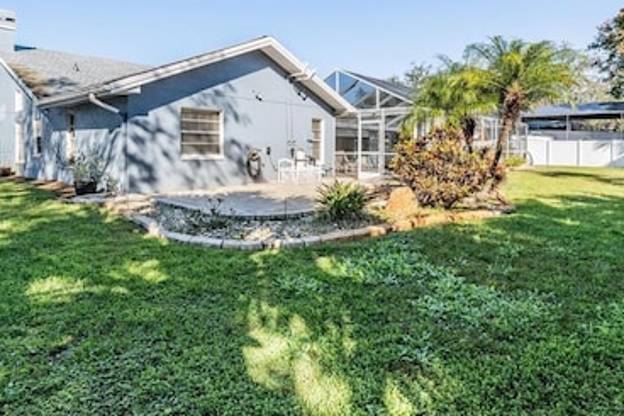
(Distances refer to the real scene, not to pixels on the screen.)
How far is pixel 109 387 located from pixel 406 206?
645cm

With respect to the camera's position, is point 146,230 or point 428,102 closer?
point 146,230

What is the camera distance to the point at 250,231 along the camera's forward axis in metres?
7.30

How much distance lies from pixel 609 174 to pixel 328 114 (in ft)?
41.8

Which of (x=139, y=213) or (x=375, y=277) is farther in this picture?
(x=139, y=213)

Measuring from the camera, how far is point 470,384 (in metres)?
3.06

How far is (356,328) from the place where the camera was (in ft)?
12.7

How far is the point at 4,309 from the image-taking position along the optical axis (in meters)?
4.08

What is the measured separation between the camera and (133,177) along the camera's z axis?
1103 cm

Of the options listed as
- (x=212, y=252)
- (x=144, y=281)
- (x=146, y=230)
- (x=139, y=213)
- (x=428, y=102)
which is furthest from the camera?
(x=428, y=102)

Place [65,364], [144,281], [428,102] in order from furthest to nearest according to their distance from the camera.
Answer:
[428,102] > [144,281] > [65,364]

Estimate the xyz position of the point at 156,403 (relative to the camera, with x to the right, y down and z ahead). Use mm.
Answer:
(-915, 1118, 2785)

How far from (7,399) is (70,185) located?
38.7 ft

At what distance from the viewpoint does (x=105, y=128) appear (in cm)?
1158

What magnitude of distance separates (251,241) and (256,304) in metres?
2.18

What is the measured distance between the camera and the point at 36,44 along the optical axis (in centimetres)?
2125

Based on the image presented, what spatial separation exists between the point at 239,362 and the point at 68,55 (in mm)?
17701

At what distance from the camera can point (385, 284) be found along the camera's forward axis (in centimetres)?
493

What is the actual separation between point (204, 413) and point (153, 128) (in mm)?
9783

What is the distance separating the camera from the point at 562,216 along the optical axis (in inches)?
351

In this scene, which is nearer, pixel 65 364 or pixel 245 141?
pixel 65 364

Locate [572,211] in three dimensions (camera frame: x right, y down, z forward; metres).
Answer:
(5.26, 0.01, 9.51)

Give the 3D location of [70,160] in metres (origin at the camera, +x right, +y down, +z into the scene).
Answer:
(-7.34, -1.48, 13.41)
